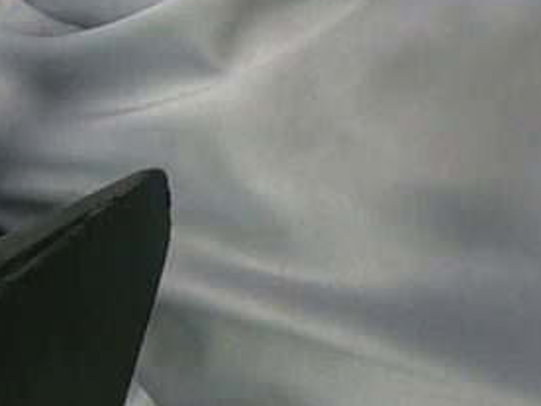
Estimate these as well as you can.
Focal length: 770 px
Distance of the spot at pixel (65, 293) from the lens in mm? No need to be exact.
115 millimeters
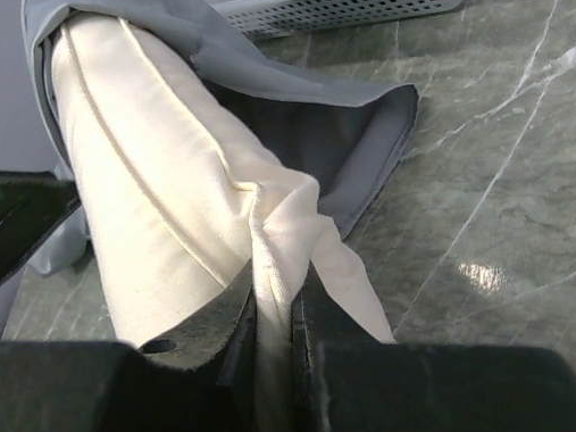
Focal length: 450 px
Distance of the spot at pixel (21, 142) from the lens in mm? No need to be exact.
761 millimeters
